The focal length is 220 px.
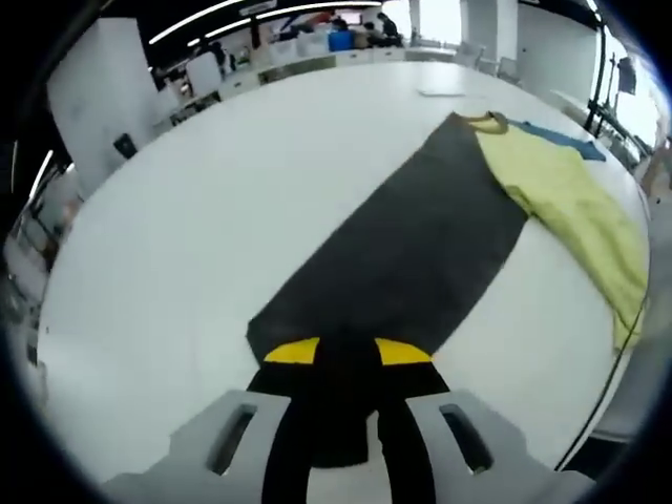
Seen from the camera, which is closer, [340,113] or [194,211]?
[194,211]

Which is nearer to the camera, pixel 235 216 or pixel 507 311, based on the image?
pixel 507 311

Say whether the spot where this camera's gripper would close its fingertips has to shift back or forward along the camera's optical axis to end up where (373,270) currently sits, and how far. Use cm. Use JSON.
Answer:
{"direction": "forward", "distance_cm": 2.7}

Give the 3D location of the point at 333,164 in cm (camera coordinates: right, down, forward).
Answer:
(-1.3, -9.1, 23.8)

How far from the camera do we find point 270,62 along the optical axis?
5.233 feet

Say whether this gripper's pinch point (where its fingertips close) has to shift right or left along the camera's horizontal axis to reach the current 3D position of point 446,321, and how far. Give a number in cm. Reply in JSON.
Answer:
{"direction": "right", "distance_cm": 6.6}

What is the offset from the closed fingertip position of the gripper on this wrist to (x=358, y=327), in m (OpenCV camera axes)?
(0.011, -0.001, 0.004)

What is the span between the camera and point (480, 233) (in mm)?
158

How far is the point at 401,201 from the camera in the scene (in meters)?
0.188

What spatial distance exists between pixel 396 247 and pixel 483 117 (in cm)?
36.3

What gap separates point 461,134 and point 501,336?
264mm

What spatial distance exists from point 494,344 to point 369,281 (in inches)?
3.79

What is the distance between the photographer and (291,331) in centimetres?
13.1

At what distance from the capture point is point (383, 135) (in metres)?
0.270

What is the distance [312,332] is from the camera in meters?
0.130

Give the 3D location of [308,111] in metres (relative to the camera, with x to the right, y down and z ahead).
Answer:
(-0.070, -0.257, 0.369)

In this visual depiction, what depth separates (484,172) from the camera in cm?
20.2

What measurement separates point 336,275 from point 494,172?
0.661 feet

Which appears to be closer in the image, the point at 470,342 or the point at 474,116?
the point at 470,342

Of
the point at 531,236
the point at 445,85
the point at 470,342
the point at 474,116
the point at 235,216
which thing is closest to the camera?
the point at 470,342

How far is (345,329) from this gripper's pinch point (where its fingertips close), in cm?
0.5

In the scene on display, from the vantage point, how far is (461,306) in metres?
0.127

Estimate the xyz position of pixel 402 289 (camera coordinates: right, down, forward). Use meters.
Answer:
(0.038, 0.028, 0.140)

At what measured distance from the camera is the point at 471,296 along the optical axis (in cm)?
13.0

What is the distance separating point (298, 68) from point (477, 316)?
3.868m

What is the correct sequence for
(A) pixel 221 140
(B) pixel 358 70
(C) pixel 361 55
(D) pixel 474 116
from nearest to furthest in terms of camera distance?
(D) pixel 474 116 → (A) pixel 221 140 → (B) pixel 358 70 → (C) pixel 361 55

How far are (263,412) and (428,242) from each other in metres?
0.150
